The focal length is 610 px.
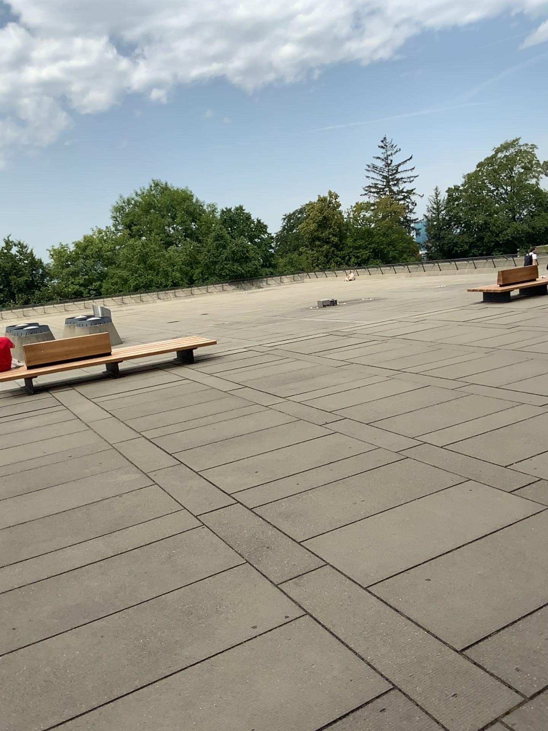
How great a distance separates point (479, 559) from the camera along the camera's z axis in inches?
147

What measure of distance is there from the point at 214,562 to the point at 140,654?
0.97 m

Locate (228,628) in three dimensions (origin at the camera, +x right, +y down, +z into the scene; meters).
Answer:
(-0.26, 1.47, 3.37)

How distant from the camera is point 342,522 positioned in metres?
4.55

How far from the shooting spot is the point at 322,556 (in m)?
4.04

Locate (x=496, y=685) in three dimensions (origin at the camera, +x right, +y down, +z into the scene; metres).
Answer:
(1.00, 1.45, 2.73)

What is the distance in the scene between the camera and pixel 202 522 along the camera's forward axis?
4.80 meters

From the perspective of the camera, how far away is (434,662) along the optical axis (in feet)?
9.55

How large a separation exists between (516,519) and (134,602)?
8.64 feet

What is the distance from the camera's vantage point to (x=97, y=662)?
10.5 feet

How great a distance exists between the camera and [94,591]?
3904mm

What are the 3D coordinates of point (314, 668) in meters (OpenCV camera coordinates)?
(0.19, 1.49, 2.96)

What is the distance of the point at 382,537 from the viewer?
4.23 m

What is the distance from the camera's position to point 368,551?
4.04 metres
